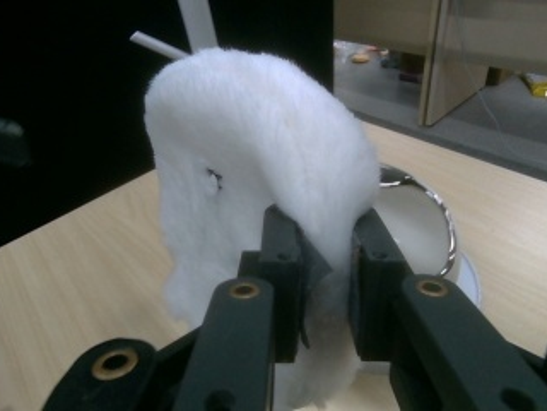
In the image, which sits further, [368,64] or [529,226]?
[368,64]

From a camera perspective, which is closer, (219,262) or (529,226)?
(219,262)

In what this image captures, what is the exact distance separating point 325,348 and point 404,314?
32mm

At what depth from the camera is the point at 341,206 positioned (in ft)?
0.29

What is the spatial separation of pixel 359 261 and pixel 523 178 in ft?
1.46

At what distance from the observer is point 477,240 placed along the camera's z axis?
0.36 m

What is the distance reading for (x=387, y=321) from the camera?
0.257 ft

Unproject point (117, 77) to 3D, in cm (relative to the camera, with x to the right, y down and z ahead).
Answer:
(-33.5, -27.3, 80.2)

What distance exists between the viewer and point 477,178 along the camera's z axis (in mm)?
438

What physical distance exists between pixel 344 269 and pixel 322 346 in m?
0.02

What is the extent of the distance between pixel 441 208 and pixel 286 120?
0.660 feet

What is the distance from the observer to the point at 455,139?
169.5cm

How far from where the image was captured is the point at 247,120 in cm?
8.8

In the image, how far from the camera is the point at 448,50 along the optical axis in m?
1.56

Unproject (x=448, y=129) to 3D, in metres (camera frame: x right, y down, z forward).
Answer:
(0.848, -0.368, 1.771)

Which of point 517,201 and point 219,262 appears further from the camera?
point 517,201

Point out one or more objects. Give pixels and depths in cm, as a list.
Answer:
- plush (264, 187): 9.3 cm

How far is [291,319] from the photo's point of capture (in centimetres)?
7.7
